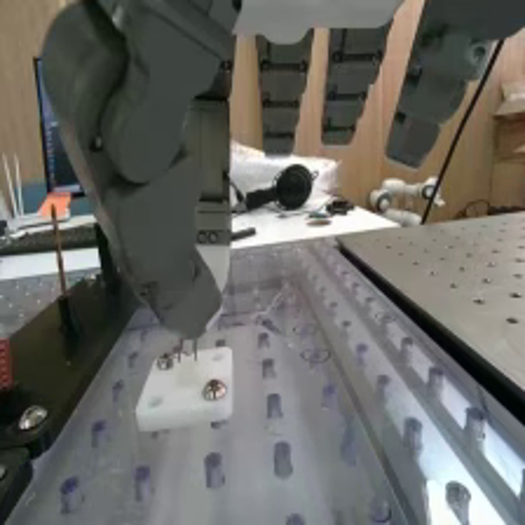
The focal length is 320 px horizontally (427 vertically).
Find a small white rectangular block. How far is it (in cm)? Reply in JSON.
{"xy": [172, 397], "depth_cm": 13.8}
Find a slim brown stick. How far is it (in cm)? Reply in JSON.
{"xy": [62, 280], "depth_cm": 20.9}
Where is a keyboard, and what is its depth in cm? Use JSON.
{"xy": [78, 237], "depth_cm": 81.3}
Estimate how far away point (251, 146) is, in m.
2.71
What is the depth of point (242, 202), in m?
1.03
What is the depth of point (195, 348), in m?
0.17
